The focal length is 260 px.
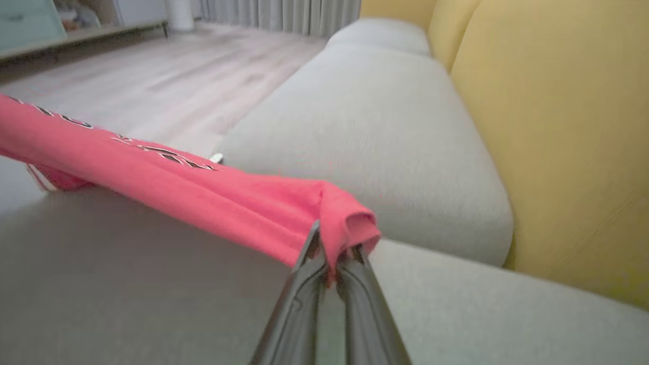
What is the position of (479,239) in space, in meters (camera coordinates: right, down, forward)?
(0.246, 0.090, 0.399)

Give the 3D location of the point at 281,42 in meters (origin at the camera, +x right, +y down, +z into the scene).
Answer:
(-0.442, -1.427, 2.784)

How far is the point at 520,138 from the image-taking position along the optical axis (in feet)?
1.650

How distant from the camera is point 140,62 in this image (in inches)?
74.42

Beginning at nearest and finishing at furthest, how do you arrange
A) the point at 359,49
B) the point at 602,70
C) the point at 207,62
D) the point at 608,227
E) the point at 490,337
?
the point at 490,337 → the point at 608,227 → the point at 602,70 → the point at 359,49 → the point at 207,62

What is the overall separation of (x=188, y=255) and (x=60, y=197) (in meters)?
0.191

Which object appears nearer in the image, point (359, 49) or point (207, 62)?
point (359, 49)

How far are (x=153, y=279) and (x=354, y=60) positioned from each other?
91.7cm

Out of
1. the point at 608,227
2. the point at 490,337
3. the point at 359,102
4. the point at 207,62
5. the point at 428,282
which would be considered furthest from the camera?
the point at 207,62

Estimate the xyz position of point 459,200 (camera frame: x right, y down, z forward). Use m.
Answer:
(0.215, 0.029, 0.408)

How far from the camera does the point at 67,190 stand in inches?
11.93

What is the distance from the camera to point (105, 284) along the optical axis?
0.208 m

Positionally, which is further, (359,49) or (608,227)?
(359,49)

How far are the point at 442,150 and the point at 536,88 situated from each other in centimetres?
22.5

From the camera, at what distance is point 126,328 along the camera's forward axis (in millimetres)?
180

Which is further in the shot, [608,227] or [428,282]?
[608,227]

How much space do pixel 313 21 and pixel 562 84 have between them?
10.756 feet

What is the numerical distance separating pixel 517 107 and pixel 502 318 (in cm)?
50.2

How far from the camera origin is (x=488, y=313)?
223 millimetres

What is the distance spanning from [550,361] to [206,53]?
2.617 metres

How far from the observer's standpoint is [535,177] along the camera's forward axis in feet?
1.406

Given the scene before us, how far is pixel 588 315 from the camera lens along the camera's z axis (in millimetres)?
241

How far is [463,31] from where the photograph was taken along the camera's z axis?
119.4cm
